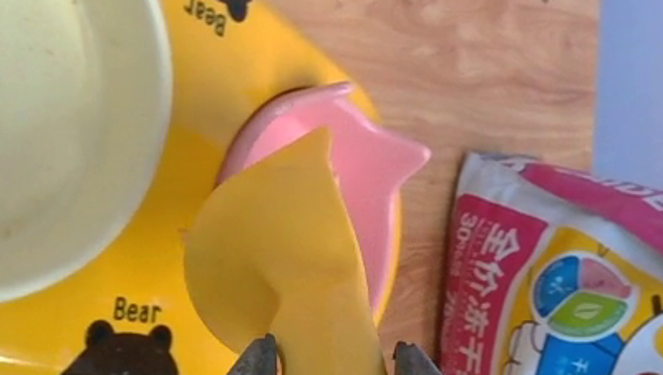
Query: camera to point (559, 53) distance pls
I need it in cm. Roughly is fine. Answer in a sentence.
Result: From where the picture was taken, point (559, 53) is about 67 cm away.
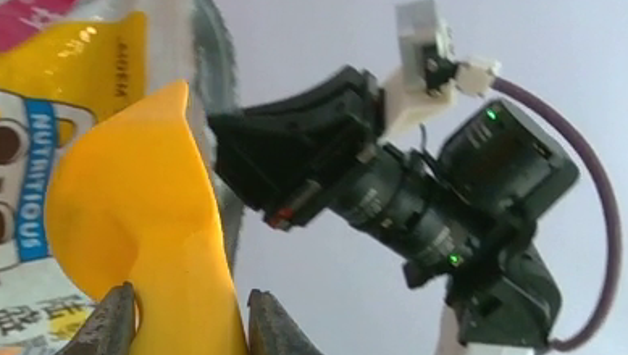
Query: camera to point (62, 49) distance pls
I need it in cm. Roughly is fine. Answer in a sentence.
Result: From where the picture was taken, point (62, 49) is about 35 cm away.
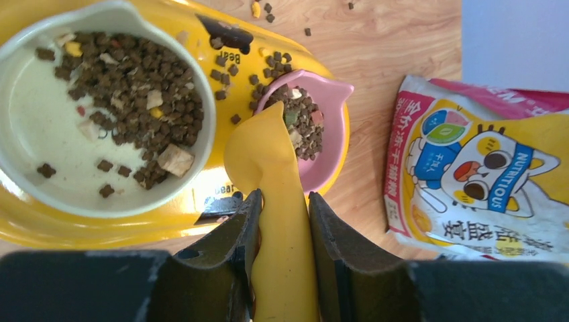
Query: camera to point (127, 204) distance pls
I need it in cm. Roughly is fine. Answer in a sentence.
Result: From where the picture was taken, point (127, 204) is about 20 cm away.
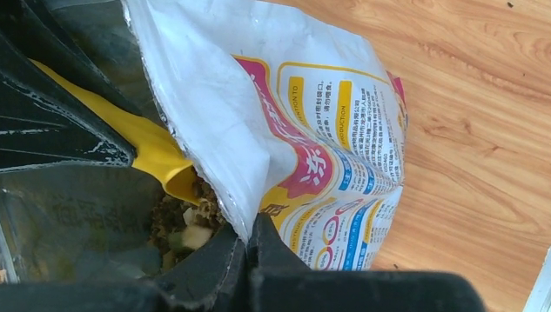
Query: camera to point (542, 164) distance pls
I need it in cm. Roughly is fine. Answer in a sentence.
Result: From where the picture was taken, point (542, 164) is about 42 cm away.
